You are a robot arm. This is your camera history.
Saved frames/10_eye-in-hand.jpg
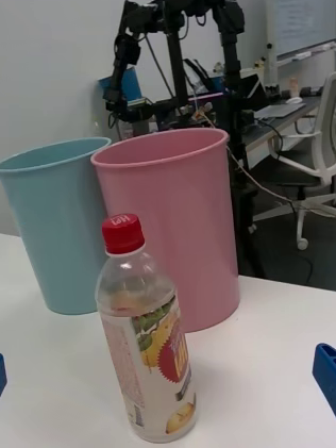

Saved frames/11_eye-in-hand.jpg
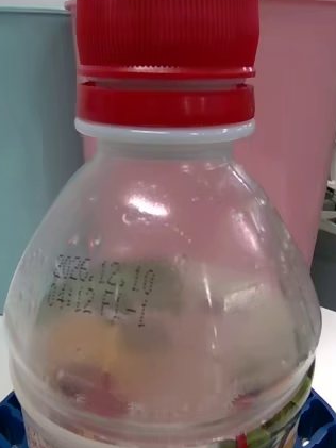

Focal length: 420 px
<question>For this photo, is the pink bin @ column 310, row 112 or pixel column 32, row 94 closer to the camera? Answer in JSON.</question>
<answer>{"answer": "pink bin @ column 310, row 112"}</answer>
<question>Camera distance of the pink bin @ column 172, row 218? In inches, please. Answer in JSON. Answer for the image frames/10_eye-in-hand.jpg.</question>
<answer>{"answer_in": 17.8}</answer>
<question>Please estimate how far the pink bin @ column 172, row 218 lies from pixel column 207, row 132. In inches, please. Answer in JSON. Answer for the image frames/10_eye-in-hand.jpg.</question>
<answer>{"answer_in": 5.8}</answer>
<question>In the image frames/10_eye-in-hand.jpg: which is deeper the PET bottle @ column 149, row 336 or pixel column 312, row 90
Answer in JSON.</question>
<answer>{"answer": "pixel column 312, row 90"}</answer>
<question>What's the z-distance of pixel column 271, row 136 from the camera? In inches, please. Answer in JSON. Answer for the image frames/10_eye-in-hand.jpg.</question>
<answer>{"answer_in": 80.5}</answer>
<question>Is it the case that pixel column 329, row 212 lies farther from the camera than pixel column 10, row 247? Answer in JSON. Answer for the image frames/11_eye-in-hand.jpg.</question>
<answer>{"answer": true}</answer>
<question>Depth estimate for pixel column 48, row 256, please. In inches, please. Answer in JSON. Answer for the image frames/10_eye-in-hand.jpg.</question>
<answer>{"answer_in": 22.1}</answer>
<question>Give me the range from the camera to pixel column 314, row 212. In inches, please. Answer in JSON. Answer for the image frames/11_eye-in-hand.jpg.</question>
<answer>{"answer_in": 9.4}</answer>
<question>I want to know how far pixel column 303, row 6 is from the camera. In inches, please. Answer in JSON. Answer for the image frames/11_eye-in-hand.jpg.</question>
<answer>{"answer_in": 6.8}</answer>
